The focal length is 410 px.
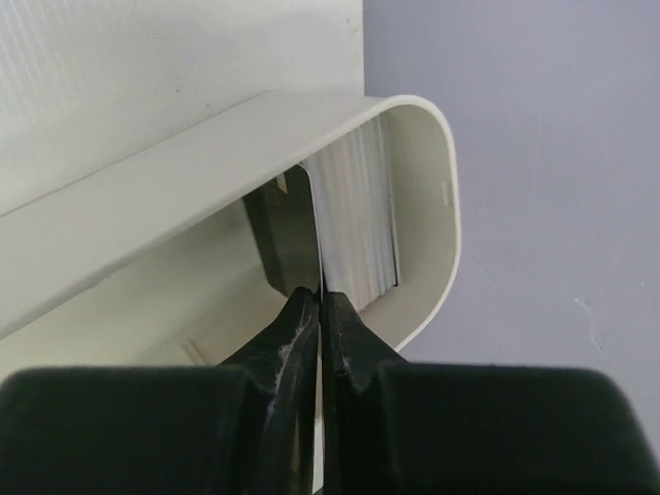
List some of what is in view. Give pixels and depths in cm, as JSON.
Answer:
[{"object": "pale grey credit card", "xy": [356, 227], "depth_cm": 16.5}, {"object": "darker card", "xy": [284, 232], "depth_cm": 17.4}, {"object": "white oblong tray", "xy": [206, 155], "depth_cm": 13.2}]

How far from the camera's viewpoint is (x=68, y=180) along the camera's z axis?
142 mm

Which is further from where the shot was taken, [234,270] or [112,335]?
[234,270]

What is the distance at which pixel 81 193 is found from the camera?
0.134 m

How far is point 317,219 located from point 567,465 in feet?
0.413

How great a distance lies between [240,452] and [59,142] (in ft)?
0.467

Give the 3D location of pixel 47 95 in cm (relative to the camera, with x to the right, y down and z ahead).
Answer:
(-9.2, -4.9, 13.1)

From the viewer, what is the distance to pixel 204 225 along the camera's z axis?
18.1 cm

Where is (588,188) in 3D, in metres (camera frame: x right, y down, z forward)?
(0.128, -0.028, 0.196)

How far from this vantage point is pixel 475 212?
9.97 inches

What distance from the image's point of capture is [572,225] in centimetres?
20.8

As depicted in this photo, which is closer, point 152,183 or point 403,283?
point 152,183

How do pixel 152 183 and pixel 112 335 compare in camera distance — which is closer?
pixel 152 183

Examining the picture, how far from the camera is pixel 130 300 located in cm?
17.0

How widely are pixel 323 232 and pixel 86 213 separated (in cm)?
7.9

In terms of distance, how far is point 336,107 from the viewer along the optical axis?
0.139 metres

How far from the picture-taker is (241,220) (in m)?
0.192

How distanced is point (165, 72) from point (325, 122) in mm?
69
